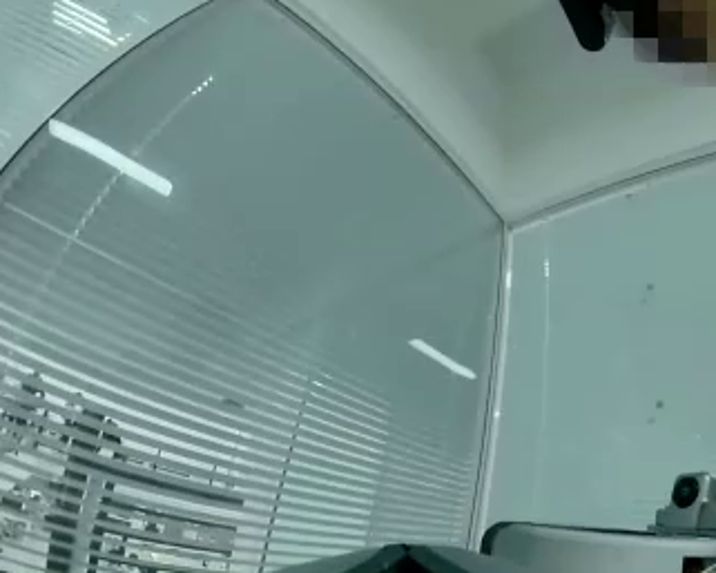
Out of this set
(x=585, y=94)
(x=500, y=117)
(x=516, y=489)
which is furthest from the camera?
(x=500, y=117)

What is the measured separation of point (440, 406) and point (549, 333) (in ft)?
1.39

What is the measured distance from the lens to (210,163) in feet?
2.13

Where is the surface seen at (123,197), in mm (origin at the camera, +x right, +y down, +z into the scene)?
(-386, -165, 533)

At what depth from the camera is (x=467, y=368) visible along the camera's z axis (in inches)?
36.86

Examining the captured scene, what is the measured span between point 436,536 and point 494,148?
1526 mm

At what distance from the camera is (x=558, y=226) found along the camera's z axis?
1.12m

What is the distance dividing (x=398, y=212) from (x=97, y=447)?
2.749 feet

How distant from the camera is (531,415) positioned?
82.1cm

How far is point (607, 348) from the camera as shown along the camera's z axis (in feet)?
2.46

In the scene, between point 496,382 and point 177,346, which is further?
point 496,382

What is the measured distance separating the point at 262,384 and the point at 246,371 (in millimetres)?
37

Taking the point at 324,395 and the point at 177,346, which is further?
the point at 324,395

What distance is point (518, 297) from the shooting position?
109.6 centimetres

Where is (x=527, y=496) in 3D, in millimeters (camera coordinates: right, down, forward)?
(446, 535, 692)

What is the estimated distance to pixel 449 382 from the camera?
87.6 cm

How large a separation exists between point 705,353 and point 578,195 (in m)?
0.72

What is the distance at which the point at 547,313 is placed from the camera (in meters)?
0.97

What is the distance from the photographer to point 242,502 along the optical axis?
481 mm

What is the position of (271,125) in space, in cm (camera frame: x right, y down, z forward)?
(-19.4, -36.2, 76.3)

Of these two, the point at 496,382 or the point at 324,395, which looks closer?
the point at 324,395

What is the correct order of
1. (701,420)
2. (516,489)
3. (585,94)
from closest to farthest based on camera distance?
(701,420) → (516,489) → (585,94)

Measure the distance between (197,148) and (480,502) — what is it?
109.5cm
